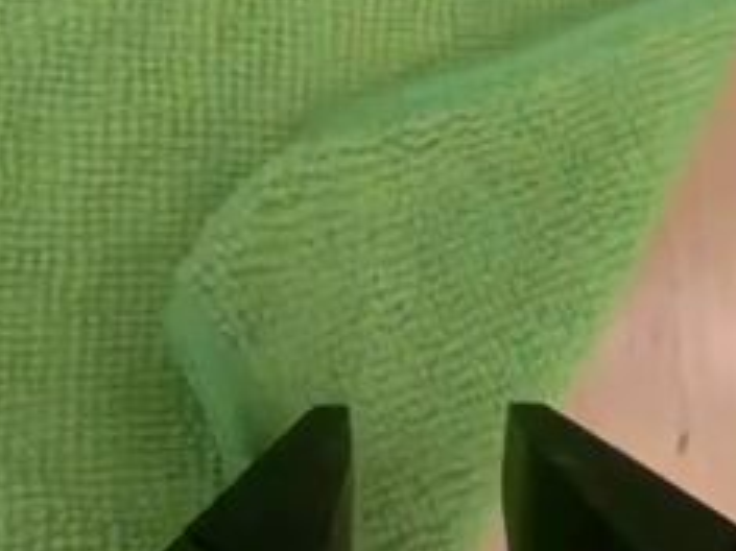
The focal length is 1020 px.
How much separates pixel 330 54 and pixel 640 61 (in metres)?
0.047

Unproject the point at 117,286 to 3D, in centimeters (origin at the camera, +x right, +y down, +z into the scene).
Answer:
(-2.9, 0.1, 11.8)

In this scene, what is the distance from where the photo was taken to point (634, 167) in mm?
146

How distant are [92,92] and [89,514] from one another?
0.049m

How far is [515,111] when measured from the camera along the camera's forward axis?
0.454 ft

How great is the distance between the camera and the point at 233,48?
0.127m

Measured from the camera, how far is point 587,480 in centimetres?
8.3

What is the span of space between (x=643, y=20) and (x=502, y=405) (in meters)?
0.060

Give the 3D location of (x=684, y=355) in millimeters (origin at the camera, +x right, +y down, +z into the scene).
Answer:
(47, 12, 155)

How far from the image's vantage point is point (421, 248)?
0.130m

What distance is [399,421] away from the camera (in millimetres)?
127

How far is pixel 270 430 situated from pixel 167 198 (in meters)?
0.030

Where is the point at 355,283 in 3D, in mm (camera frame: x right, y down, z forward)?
(-2, 1, 126)

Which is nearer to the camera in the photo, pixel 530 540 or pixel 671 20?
pixel 530 540

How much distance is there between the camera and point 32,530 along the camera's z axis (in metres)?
0.110

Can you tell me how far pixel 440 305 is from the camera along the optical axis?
0.131 metres

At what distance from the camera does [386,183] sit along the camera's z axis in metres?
0.129
